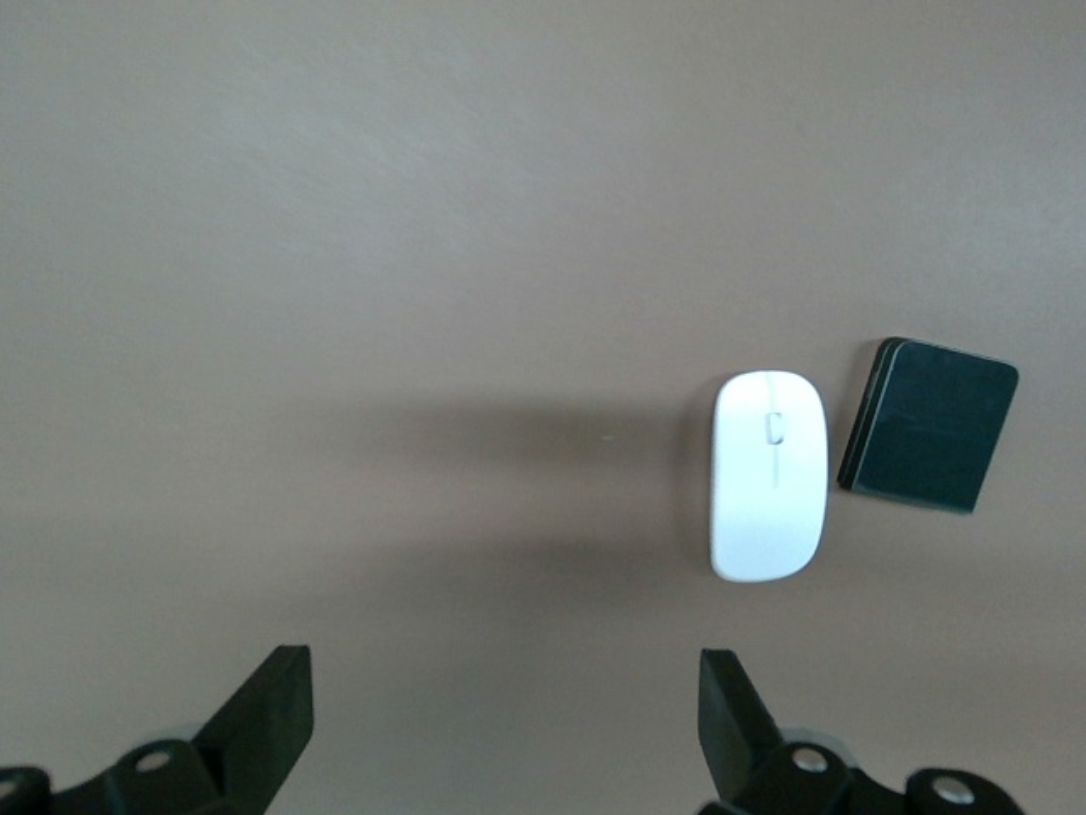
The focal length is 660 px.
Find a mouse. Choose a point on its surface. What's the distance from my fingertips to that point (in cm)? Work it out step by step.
Where the fingertips would meet: pixel (507, 663), depth ≈ 16.4 cm
Mouse: pixel (771, 459), depth ≈ 32.5 cm
Ahead = object depth − fingertip depth = 32.5 − 16.4 = 16.1 cm
Right of the fingertips ≈ 12.1 cm
Down from the fingertips ≈ -4.0 cm
Total distance = √(ahead² + right² + down²) = √(16.1² + 12.1² + (-4.0)²) = 20.5 cm
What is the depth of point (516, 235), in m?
0.311
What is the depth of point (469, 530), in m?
0.340
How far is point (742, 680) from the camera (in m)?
0.131
